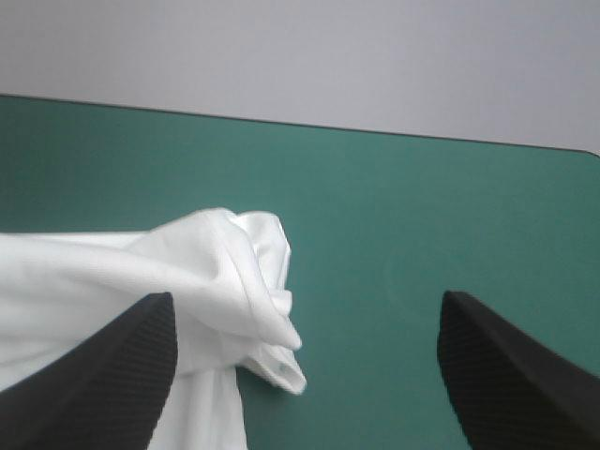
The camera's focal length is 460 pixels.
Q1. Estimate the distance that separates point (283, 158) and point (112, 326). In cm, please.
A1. Close to 27.1 cm.

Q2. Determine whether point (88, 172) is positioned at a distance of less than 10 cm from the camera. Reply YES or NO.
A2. NO

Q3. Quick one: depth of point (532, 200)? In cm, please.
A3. It's about 39.8 cm away.

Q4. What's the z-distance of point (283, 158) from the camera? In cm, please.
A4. The depth is 36.2 cm.

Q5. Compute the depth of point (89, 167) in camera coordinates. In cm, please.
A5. 32.3 cm or so.

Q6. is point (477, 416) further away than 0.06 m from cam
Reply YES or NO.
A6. YES

